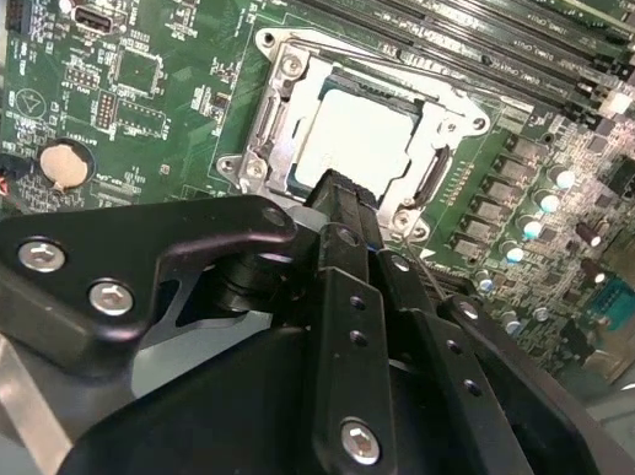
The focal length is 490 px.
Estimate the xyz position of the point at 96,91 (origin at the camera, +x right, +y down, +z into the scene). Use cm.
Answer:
(-9.2, -6.1, 19.9)

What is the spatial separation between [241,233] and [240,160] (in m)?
0.12

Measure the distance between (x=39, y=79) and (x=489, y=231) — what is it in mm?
210

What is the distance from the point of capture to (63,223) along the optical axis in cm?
7.9

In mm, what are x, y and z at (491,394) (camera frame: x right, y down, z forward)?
(31, 28, 88)

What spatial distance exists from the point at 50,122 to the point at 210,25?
8.2 cm

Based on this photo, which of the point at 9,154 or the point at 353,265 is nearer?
the point at 353,265

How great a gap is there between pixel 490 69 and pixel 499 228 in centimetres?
7.6

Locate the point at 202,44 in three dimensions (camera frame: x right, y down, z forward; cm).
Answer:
(-4.6, -7.7, 19.1)

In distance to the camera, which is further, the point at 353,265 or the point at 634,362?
the point at 634,362

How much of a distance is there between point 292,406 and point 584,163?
0.20 meters

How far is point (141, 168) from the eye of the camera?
216mm

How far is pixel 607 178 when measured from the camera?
0.22m

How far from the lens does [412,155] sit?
8.15 inches

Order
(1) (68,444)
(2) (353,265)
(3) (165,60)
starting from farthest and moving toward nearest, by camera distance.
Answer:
(3) (165,60) → (2) (353,265) → (1) (68,444)

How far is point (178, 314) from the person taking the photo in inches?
3.98

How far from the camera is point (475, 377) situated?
0.09 meters

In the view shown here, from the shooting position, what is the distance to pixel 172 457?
0.195ft

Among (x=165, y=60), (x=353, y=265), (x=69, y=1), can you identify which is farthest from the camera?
(x=165, y=60)

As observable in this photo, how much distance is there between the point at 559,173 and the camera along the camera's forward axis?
0.699ft

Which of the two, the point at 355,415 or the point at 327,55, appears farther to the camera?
the point at 327,55

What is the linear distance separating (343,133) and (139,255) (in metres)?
0.13

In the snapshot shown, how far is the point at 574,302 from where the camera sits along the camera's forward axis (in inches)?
10.09
